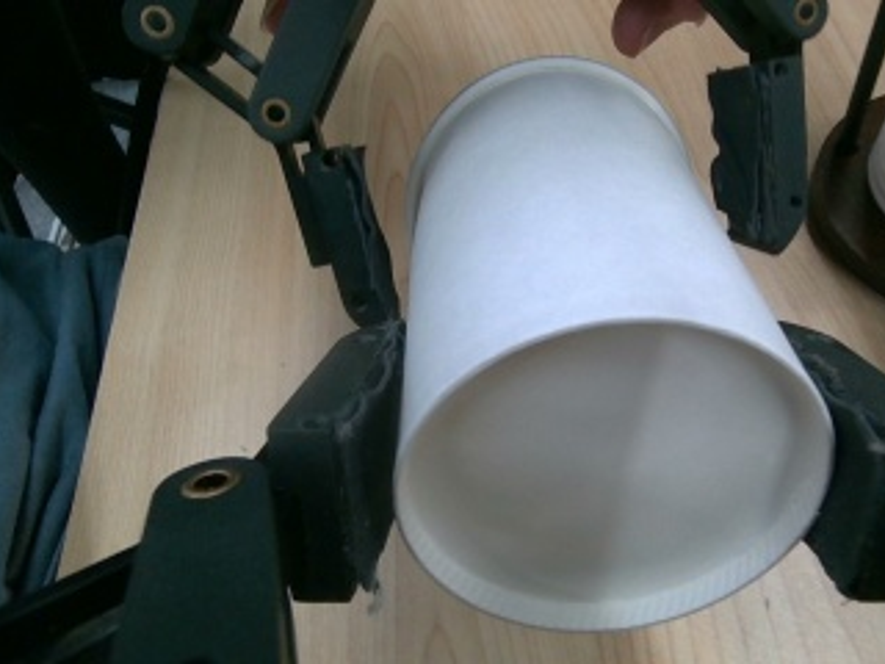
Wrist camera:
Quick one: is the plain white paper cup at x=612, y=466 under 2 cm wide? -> Nope
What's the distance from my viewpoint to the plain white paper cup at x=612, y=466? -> The camera sees the plain white paper cup at x=612, y=466 at a depth of 7.3 cm.
